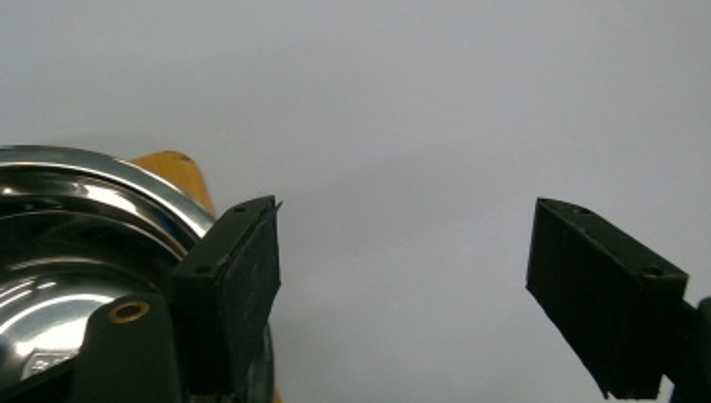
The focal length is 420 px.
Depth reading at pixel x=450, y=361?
~0.171 m

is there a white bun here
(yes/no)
no

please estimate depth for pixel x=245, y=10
~0.221 m

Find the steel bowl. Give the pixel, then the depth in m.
x=29, y=251, 0.141 m

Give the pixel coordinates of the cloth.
not in view

